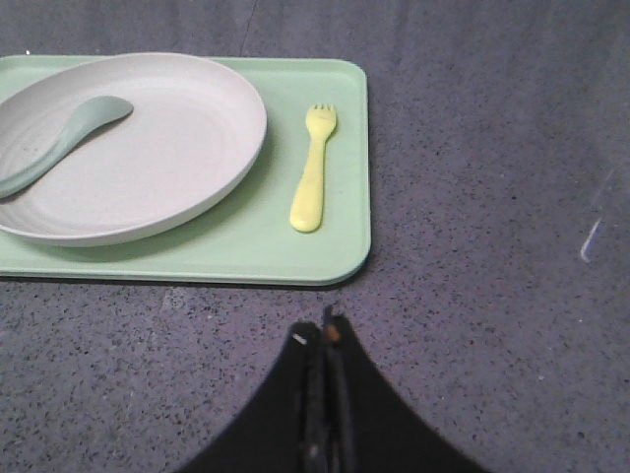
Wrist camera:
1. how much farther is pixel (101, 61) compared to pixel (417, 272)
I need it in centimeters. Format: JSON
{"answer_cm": 12.9}
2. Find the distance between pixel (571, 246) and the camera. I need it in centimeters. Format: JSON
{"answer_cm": 32.6}
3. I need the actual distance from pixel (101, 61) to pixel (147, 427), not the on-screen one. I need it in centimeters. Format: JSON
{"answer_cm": 33.4}
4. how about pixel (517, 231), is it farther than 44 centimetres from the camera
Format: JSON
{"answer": false}
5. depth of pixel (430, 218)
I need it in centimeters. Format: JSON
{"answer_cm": 34.8}
